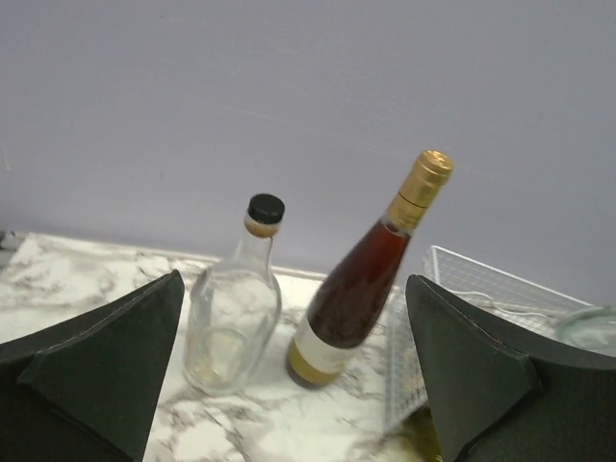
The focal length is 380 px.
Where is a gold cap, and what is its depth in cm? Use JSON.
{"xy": [433, 167], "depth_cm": 28.6}
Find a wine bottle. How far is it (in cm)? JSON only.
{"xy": [345, 308], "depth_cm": 37.4}
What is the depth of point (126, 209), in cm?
50.8
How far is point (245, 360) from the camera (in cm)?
39.7
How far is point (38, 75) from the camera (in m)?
0.38
